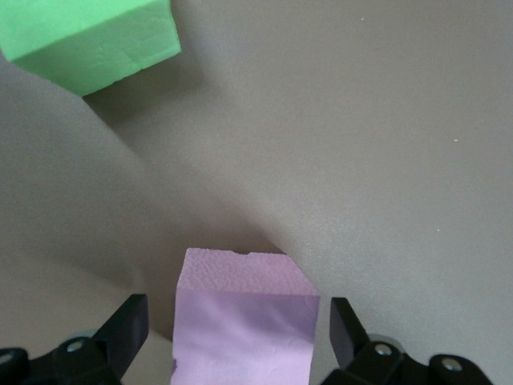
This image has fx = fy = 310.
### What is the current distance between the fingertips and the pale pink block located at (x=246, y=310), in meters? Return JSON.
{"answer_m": 0.044}

